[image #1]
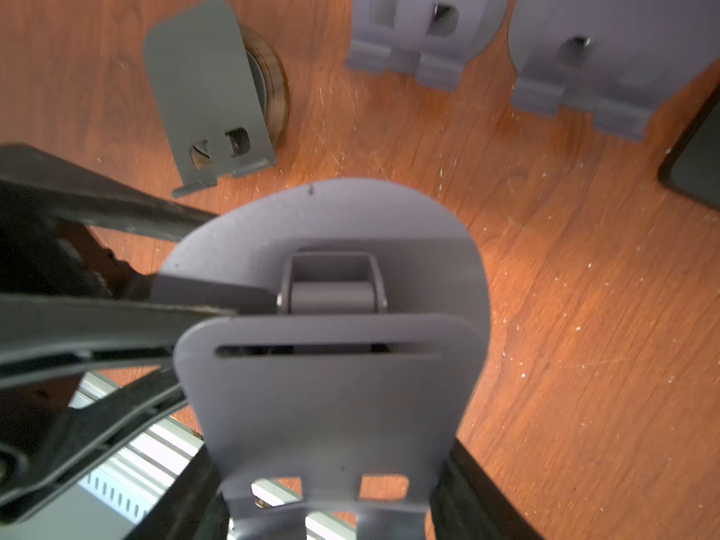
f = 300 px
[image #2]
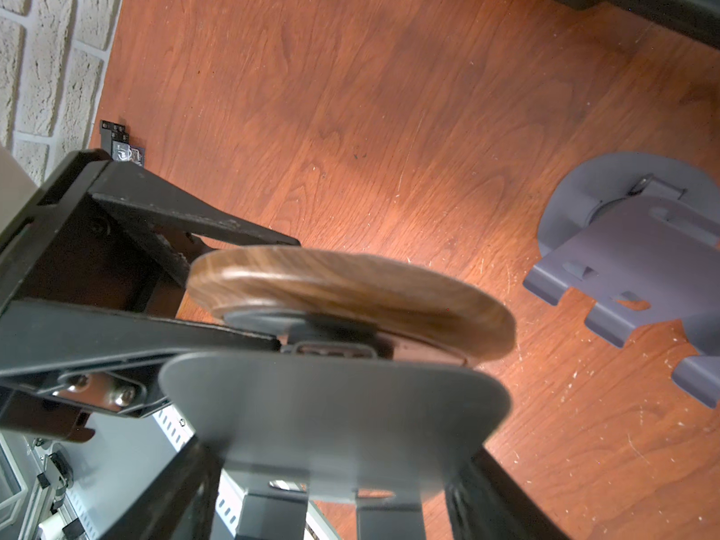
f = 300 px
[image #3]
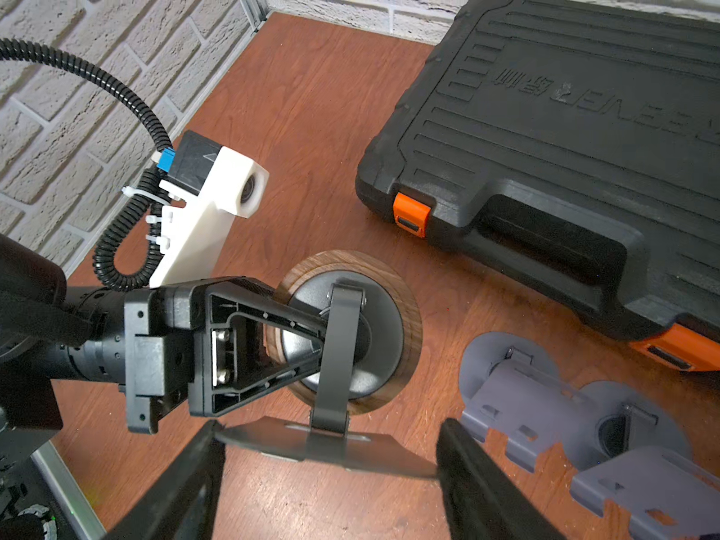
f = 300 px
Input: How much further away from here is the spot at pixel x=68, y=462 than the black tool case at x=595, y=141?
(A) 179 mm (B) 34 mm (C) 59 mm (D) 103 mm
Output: C
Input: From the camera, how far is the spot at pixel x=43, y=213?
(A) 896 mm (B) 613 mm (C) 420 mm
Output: C
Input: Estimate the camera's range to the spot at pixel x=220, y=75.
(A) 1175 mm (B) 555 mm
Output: B
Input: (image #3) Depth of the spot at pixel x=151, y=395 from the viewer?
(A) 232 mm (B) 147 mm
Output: B
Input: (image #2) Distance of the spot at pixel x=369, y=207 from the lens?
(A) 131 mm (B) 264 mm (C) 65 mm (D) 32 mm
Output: B
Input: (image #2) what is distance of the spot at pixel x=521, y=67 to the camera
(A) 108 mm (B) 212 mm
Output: B
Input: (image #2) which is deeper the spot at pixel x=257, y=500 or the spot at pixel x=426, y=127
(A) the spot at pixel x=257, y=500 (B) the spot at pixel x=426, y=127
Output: B
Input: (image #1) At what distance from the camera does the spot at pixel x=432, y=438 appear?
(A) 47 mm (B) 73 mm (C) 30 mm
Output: B
